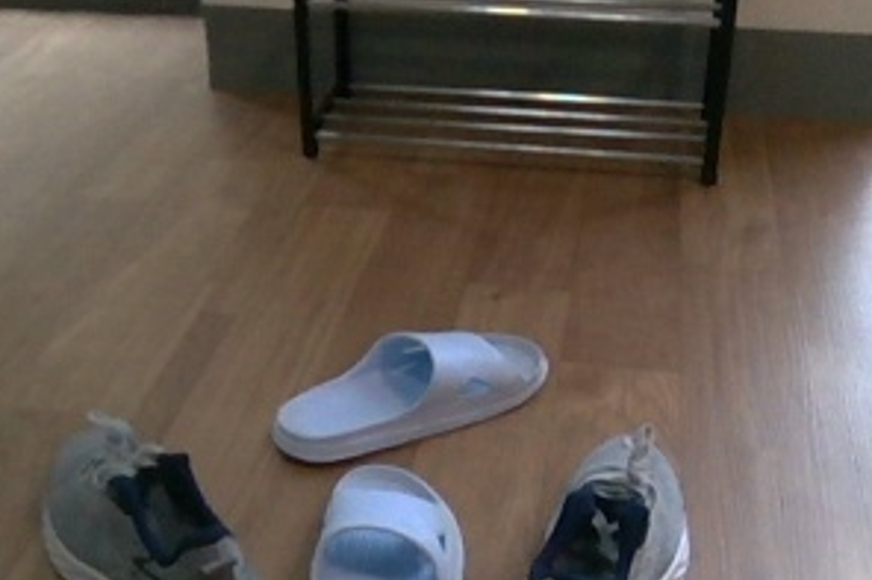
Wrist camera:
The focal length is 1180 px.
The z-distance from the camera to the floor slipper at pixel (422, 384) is 0.96 m.
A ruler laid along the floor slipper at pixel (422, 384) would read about 0.24 m.
